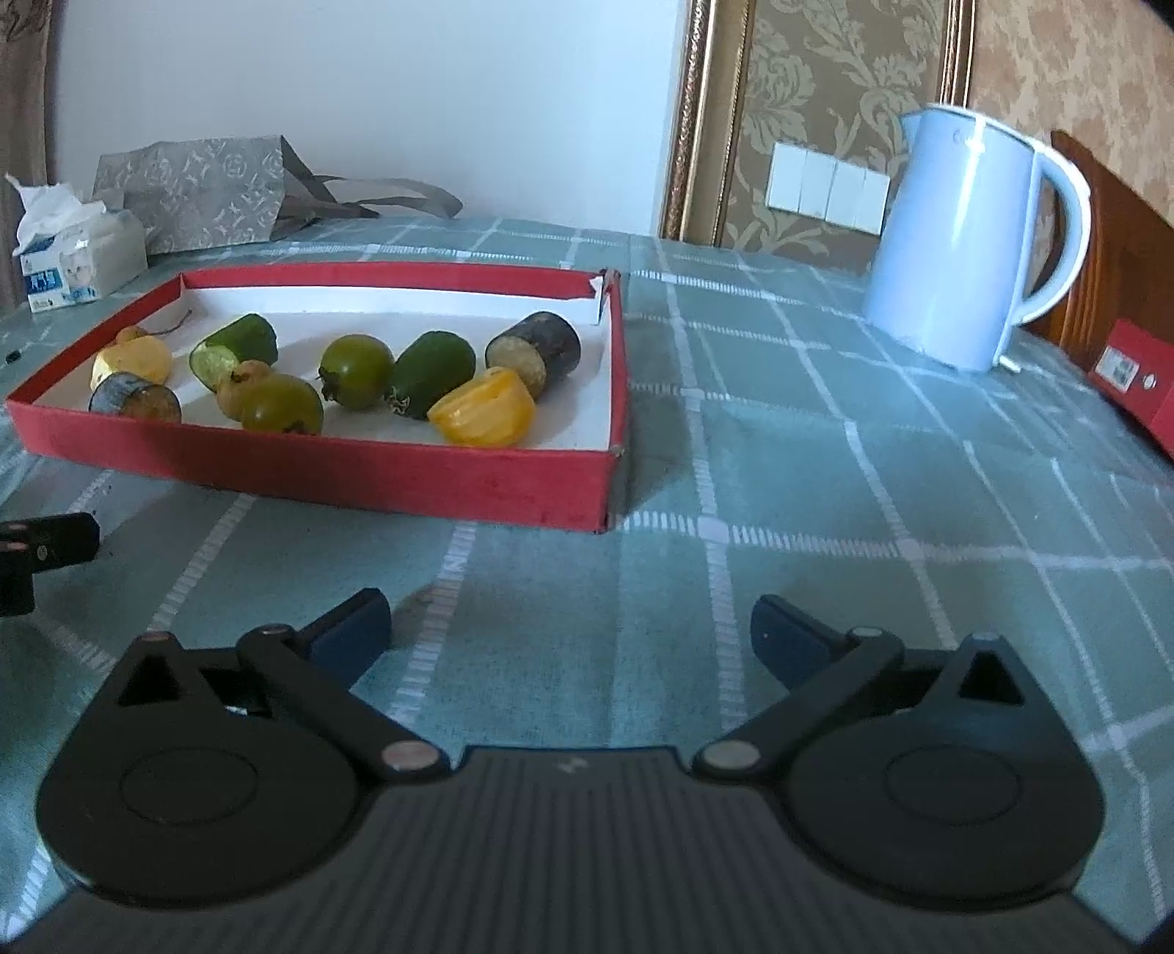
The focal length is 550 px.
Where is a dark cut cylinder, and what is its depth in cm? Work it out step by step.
Location: (544, 349)
Edge pixels: (513, 326), (556, 381)
Size in pixels = sqrt((556 - 513)**2 + (381 - 326)**2) = 70 px
Real size ~ 3.3 cm
Distance from the camera = focal length * real size / size in pixels = 550 * 3.3 / 70 = 25.9 cm
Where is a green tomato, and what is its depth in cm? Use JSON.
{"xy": [356, 365], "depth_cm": 22.5}
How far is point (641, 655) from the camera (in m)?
0.153
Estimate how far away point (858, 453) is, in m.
0.255
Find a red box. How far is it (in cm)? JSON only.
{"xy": [389, 461], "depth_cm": 17.2}
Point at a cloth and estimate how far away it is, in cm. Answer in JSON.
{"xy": [805, 459], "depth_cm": 24.7}
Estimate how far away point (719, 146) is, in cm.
57.9
